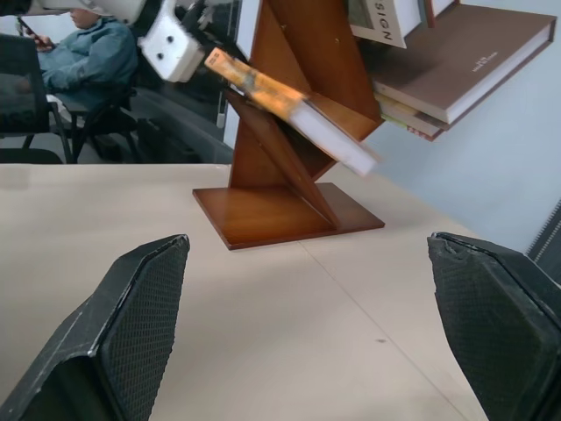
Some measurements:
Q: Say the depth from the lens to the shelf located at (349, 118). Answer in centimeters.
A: About 52.3 centimeters from the camera.
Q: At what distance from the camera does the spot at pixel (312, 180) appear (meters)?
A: It's about 0.496 meters away.
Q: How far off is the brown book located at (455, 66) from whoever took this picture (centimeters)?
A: The depth is 40.4 centimeters.
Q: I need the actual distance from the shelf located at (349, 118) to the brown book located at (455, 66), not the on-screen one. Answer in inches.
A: That's roughly 6.3 inches.
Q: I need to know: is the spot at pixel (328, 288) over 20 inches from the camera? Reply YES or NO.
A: NO
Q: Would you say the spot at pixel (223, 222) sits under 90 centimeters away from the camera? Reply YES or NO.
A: YES
